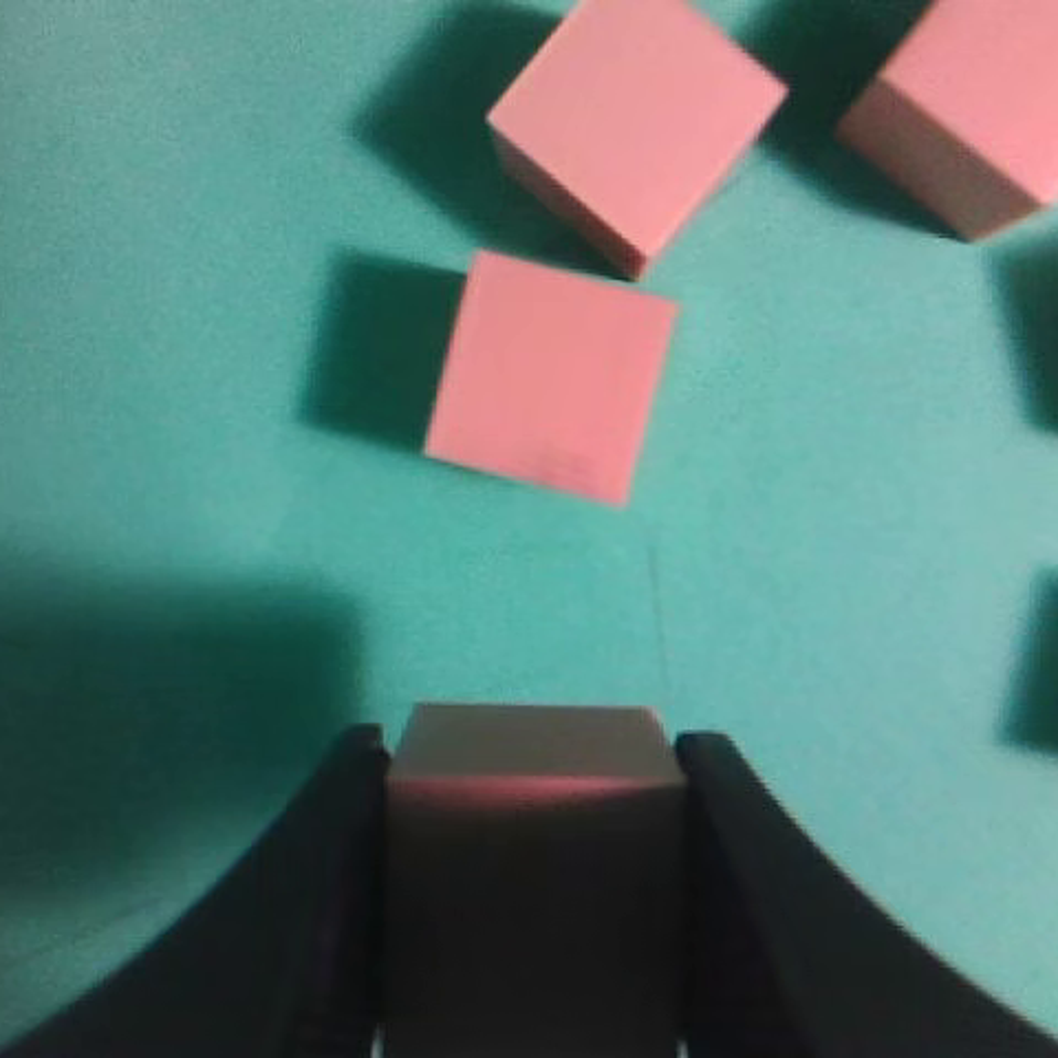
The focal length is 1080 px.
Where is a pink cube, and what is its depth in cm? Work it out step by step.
Location: (638, 104)
Endpoints: (545, 42), (713, 187)
Size in the image = sqrt((713 - 545)^2 + (187 - 42)^2) = 222 px
Actual size ≈ 3.1 cm
Distance from the camera = focal length * actual size / size in the image = 1080 * 3.1 / 222 = 15.1 cm
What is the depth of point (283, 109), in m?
0.183
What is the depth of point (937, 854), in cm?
18.4
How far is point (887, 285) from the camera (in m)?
0.182
